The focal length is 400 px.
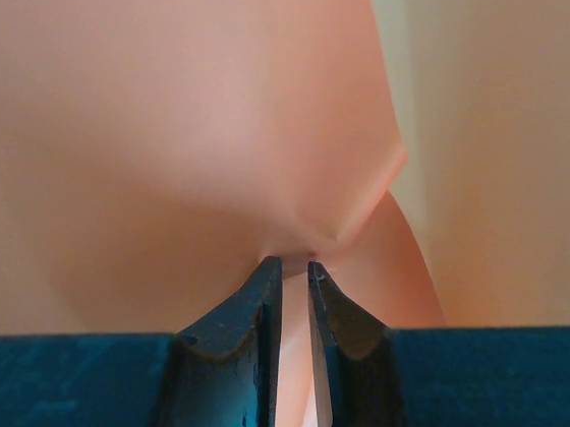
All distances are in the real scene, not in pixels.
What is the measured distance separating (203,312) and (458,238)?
0.11 m

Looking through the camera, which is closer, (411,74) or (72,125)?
(72,125)

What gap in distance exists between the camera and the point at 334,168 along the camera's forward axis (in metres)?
0.16

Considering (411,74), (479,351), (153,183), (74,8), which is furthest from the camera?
(411,74)

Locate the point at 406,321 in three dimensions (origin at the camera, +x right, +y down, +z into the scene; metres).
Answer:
(0.056, 0.050, 0.182)

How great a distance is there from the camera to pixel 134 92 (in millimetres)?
131

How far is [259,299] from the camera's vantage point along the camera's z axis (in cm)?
10.0

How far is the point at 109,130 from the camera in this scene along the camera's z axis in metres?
0.13

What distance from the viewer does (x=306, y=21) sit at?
0.483 ft

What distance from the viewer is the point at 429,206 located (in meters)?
0.18

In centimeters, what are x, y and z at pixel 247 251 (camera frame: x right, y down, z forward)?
(-1.5, 1.5, 15.9)

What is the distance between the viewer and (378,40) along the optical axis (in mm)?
159

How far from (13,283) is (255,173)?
8.8 cm

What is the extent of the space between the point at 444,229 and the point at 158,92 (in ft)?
0.43

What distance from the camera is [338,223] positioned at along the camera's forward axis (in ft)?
0.55

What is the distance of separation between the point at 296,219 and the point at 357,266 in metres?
0.04

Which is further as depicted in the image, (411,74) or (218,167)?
(411,74)

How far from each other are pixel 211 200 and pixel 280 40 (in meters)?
0.06

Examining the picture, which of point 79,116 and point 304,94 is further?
point 304,94

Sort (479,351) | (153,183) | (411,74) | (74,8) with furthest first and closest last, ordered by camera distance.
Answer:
(411,74), (153,183), (74,8), (479,351)

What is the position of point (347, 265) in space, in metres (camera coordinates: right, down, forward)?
(0.027, 0.023, 0.171)

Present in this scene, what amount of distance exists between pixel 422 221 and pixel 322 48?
8.7 cm

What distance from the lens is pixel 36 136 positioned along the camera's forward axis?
0.403 feet
